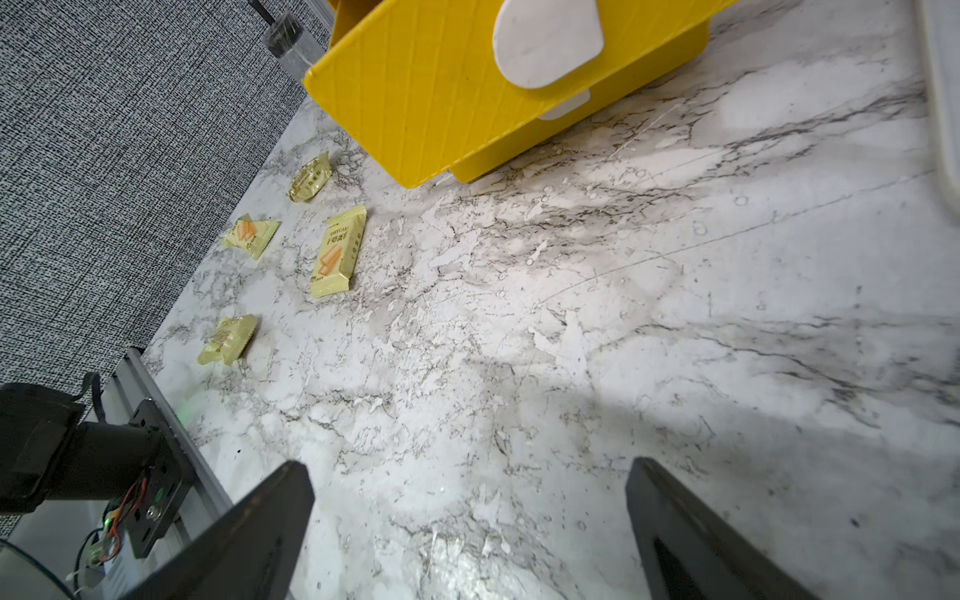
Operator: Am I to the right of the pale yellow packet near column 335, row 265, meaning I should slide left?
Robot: Yes.
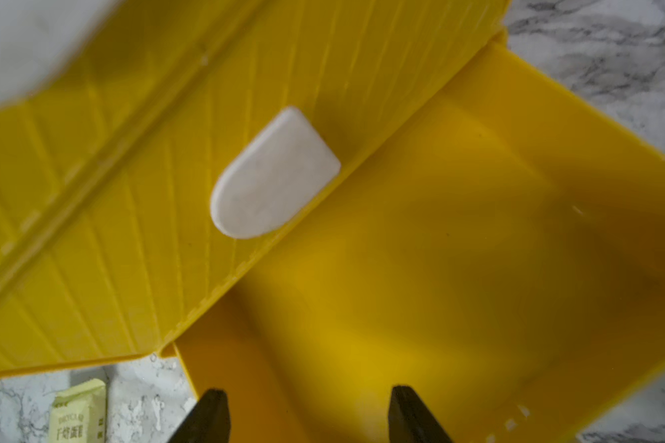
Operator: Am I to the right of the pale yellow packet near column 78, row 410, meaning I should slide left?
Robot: Yes.
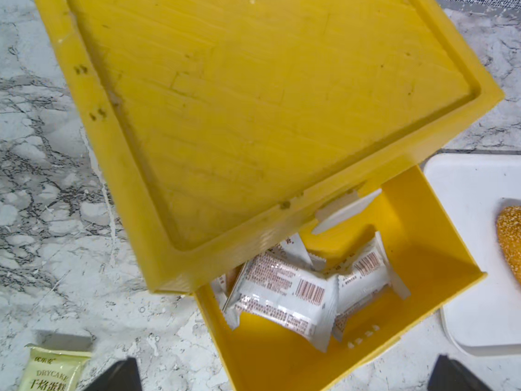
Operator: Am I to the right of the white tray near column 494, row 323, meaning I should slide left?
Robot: No.
